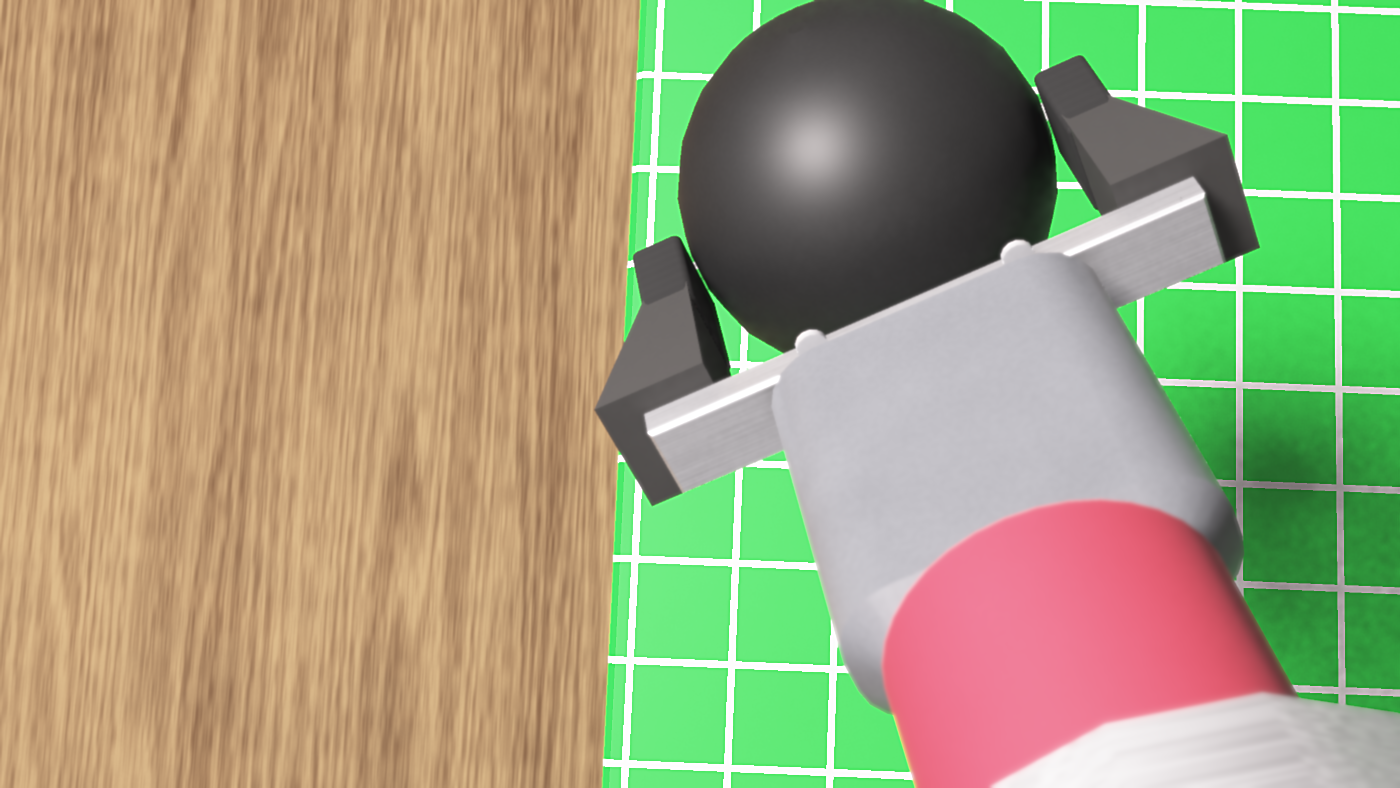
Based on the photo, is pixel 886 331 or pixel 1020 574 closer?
pixel 1020 574

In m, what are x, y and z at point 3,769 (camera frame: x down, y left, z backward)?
(0.252, 0.468, -1.249)

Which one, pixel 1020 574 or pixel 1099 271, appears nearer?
pixel 1020 574

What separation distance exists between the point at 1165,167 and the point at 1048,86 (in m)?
0.039

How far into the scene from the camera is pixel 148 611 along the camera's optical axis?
1265mm

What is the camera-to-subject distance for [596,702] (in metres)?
1.255

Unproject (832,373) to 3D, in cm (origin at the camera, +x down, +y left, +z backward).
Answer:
(-0.3, -1.9, -27.3)

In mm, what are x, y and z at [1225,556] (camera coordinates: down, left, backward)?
(21, -67, -236)

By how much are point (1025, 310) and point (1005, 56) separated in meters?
0.070

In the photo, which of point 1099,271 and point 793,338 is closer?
point 1099,271

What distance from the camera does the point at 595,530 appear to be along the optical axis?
127.3 centimetres

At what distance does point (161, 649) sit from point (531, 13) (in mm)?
513

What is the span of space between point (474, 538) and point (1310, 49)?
32.31 inches

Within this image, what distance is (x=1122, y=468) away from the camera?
0.234m

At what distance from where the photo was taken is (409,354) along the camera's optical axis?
1292 mm

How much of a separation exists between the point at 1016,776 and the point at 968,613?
37 millimetres

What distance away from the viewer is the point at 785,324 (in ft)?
1.038

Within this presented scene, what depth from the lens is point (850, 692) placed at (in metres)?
0.522

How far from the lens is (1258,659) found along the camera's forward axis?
0.206 meters

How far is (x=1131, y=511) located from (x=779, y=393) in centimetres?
7.2

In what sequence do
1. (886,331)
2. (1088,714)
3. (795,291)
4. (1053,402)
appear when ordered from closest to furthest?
(1088,714) < (1053,402) < (886,331) < (795,291)

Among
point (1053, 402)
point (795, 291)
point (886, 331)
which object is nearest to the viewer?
point (1053, 402)

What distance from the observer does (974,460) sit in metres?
0.247
